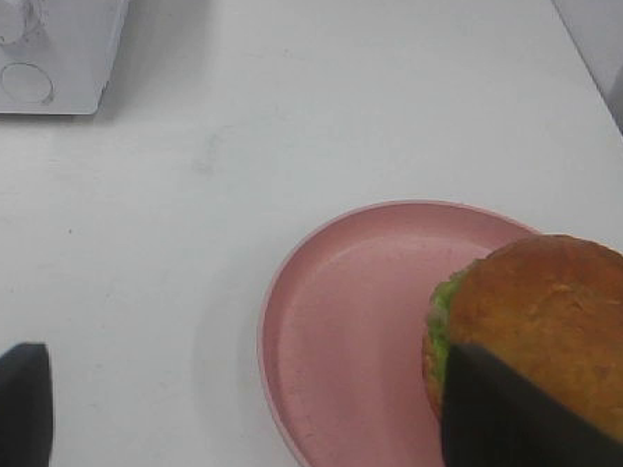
To be horizontally centred in the photo, the burger would need to move left.
To line up with the pink plate at <354, 349>, the gripper should sidestep right.
